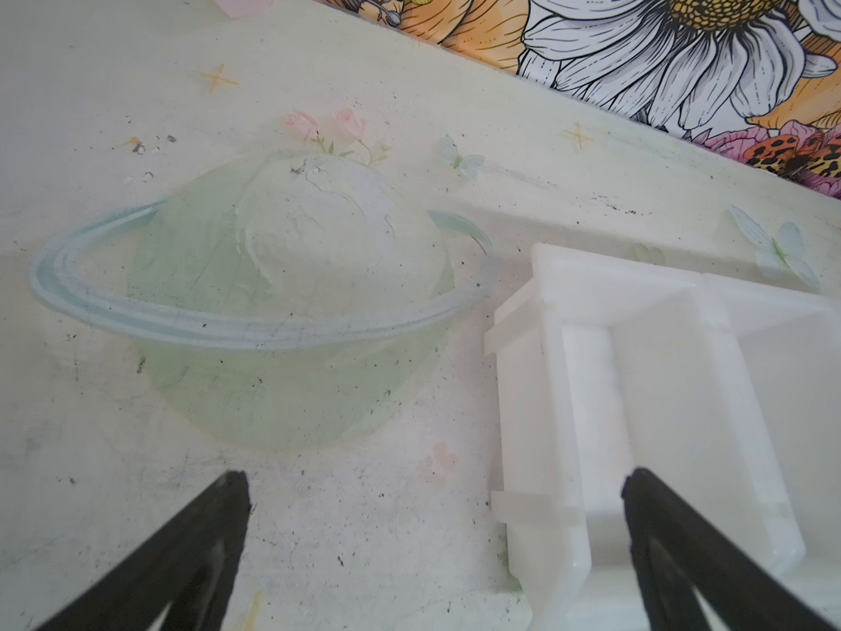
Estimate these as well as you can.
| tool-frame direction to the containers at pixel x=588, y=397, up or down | down |
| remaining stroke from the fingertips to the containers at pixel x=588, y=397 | 14 centimetres |
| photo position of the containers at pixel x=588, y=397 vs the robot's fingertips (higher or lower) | higher |
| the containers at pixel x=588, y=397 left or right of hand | right |
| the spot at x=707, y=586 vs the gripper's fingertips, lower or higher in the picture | lower |
